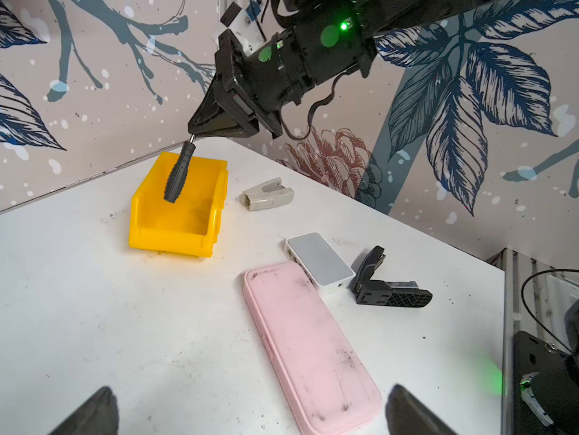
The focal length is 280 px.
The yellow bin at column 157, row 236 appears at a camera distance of 0.396m.
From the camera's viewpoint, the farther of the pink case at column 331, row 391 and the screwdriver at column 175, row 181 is the screwdriver.
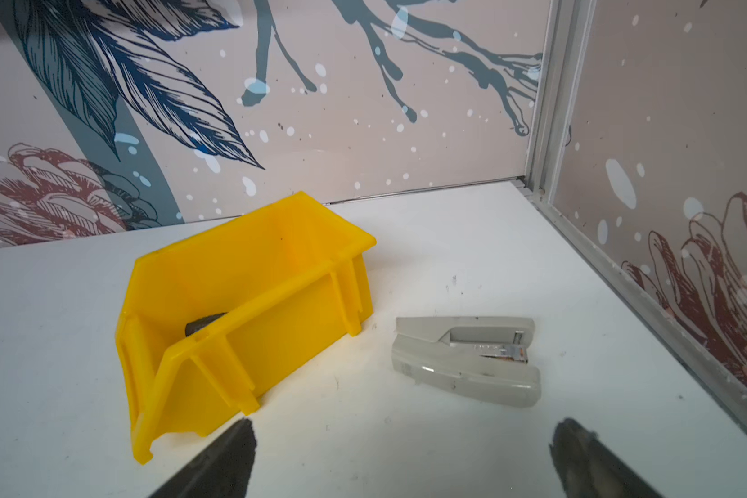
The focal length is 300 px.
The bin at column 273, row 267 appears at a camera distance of 0.301m.
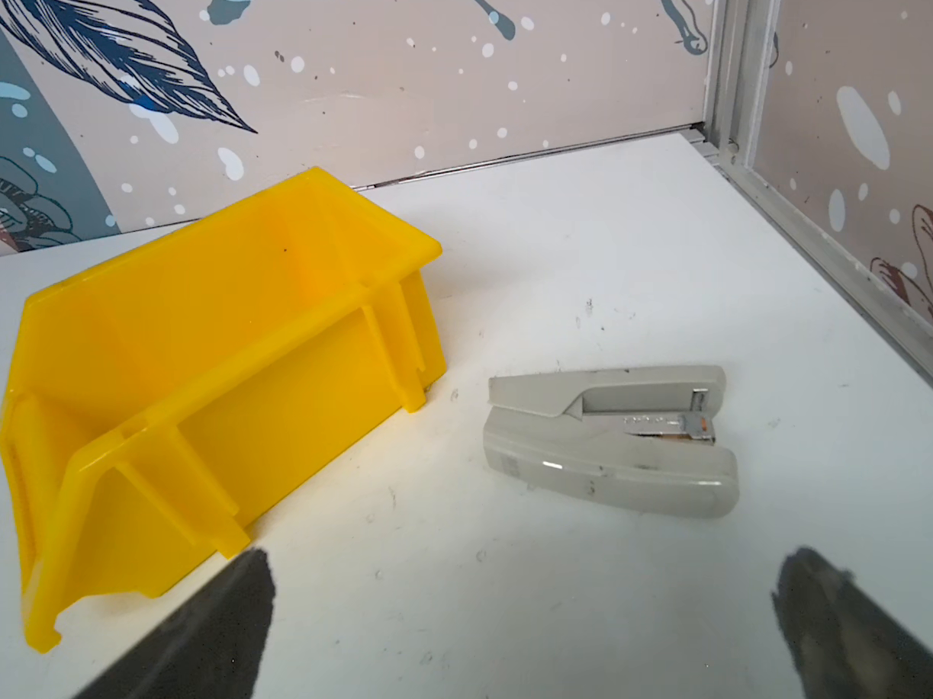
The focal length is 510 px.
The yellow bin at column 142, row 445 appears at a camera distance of 0.162m.
